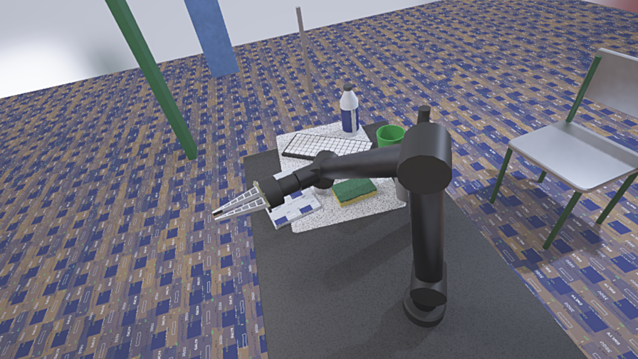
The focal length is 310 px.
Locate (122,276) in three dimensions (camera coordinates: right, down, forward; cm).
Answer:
(-120.0, 59.0, 189.6)

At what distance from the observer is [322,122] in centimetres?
288.9

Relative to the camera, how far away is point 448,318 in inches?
24.40

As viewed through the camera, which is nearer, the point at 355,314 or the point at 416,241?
the point at 416,241

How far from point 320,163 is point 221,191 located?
1.841 m

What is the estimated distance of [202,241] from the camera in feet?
6.610

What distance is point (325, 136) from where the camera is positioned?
3.679 ft

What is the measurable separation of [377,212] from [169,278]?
152.4 cm

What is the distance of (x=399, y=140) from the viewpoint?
35.55 inches

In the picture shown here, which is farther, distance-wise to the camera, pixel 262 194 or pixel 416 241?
pixel 262 194

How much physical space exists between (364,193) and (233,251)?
1307 millimetres

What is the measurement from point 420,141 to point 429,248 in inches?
7.44

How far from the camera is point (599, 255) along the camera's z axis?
5.253ft

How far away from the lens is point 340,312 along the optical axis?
65.7cm

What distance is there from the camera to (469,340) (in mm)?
587

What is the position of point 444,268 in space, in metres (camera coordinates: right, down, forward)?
(0.227, 0.161, 0.560)

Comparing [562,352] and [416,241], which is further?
[562,352]
